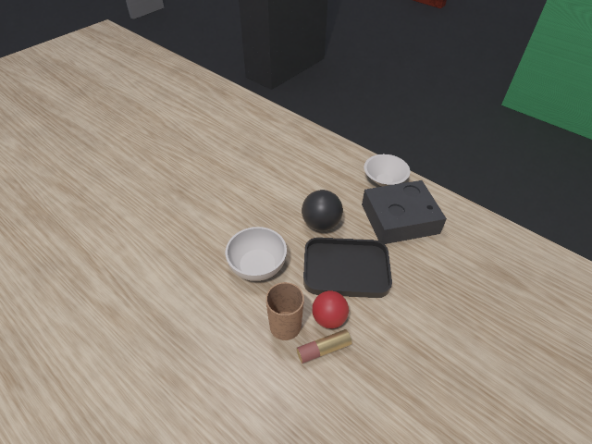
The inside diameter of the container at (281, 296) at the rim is 0.04 metres.
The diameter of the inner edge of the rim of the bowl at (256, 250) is 0.08 metres.
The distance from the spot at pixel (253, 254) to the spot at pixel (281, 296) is 0.11 metres.
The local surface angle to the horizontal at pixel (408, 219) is 0 deg.
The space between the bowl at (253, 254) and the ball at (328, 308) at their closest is 0.07 metres.
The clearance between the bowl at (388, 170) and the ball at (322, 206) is 0.09 metres.
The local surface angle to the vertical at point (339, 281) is 90 deg.
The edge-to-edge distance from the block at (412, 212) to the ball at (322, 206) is 0.05 metres.
